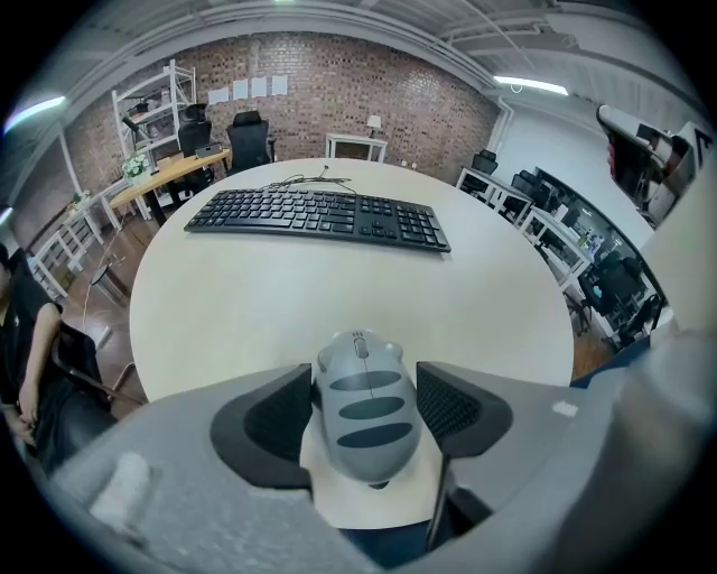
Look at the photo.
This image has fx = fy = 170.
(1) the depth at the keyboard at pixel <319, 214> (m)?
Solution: 0.24 meters.
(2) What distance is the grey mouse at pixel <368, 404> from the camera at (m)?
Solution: I'd say 0.07 meters.
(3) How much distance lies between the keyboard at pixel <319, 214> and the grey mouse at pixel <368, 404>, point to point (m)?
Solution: The distance is about 0.24 meters.
